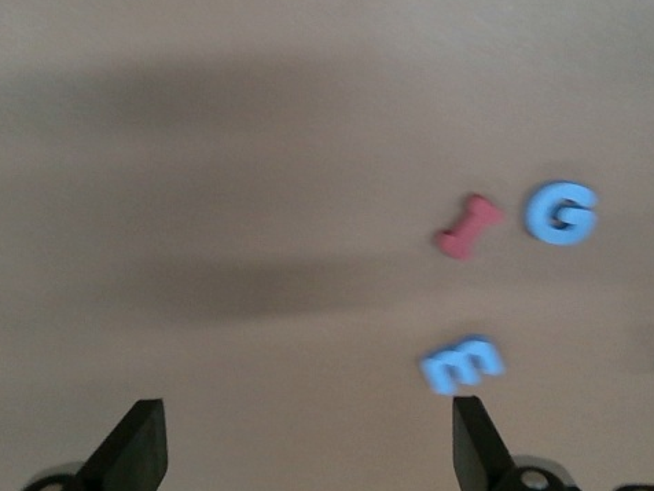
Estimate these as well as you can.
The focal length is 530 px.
Measure the spot at pixel 228,134 to the spot at pixel 378,284, straight line.
1) 7.0 centimeters
2) 10.8 centimeters
2)
Measure the spot at pixel 199,143 to the spot at pixel 120,405, straight line.
1) 27.3 centimeters
2) 9.1 centimeters
3) 15.8 centimeters
3)
Measure the spot at pixel 100,161 to the spot at pixel 514,0, straight line.
1) 80.2 centimeters
2) 20.9 centimeters
3) 51.2 centimeters
4) 32.7 centimeters
2)
From the camera, how far is the spot at pixel 199,143?
1) 25.7 centimeters
2) 43.1 centimeters
1)
If I'm looking through this camera, how far away is the spot at pixel 514,0?
1) 14.3 centimeters
2) 23.0 centimeters
3) 8.8 centimeters
4) 5.5 centimeters
2)
Please tell me the depth of the spot at pixel 100,161 as seen from the camera.
1) 103.7 centimeters
2) 26.1 centimeters
3) 52.0 centimeters
2)
